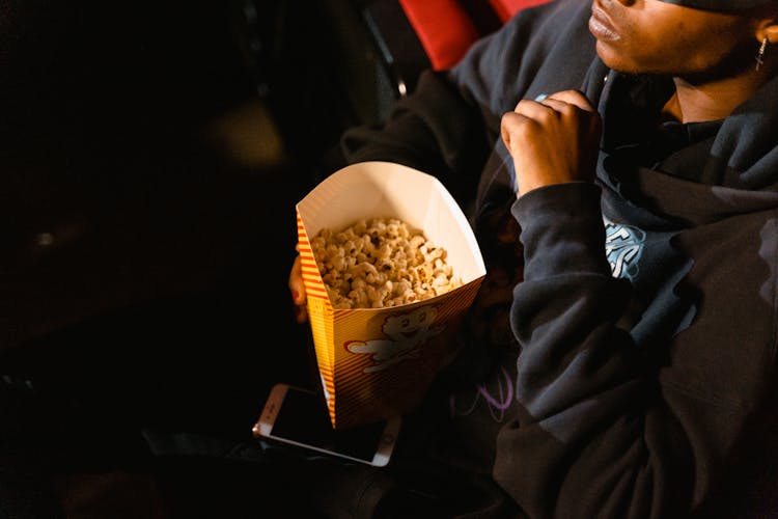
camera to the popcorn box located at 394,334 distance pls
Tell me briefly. Looking through the camera, the popcorn box located at 394,334 is about 67.1 centimetres away.
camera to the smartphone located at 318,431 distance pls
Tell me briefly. Looking through the camera, the smartphone located at 318,431 is about 84.3 centimetres away.
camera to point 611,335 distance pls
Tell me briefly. Looking through the camera, point 611,335 is about 68.0 centimetres away.
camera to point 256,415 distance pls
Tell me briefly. Looking through the camera, point 256,415 is about 85.3 centimetres away.
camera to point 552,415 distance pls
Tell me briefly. Looking through the camera, point 552,415 is about 68.9 centimetres away.
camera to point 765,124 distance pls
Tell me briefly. Looking through the camera, point 765,124 is about 65.0 centimetres away.
